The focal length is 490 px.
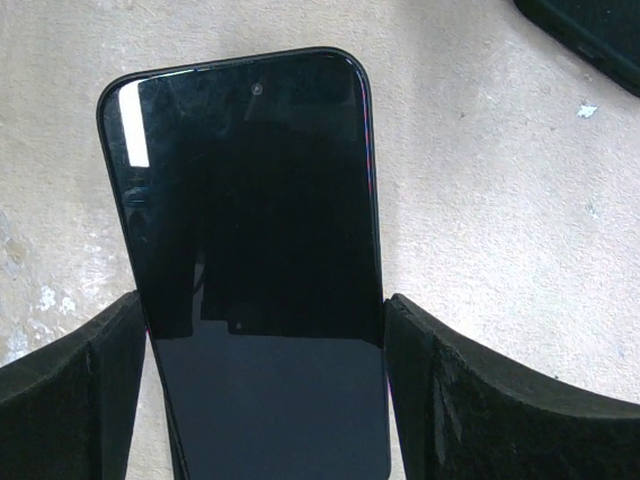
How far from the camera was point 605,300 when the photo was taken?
0.19 m

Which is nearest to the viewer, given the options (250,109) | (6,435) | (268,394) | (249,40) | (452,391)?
(6,435)

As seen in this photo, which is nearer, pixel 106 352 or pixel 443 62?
pixel 106 352

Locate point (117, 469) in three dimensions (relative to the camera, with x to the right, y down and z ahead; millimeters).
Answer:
(-48, 55, 111)

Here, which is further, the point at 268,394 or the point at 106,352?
the point at 268,394

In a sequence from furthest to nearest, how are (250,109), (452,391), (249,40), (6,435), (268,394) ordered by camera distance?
(249,40) > (268,394) > (250,109) > (452,391) > (6,435)

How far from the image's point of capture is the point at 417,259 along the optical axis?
0.18 m

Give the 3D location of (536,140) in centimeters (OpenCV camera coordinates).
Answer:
(7.8, -3.6, 18.6)

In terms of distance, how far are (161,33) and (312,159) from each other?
8.8 centimetres

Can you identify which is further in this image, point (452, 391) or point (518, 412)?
point (452, 391)

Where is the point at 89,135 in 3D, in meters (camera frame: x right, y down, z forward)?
(-0.083, -0.038, 0.170)

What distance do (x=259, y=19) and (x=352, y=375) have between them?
0.13 metres

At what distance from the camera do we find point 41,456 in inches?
2.86

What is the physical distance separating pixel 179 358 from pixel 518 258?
0.415 ft

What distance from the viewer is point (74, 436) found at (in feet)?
0.28

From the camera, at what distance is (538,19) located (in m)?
0.18

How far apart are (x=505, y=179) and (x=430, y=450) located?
112 millimetres

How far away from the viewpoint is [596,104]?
0.19 meters

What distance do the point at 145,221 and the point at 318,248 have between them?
48 mm

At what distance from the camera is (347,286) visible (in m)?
0.14

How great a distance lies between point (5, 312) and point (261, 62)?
0.440 feet

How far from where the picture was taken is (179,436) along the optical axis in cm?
15.5

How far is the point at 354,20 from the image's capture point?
0.18 meters
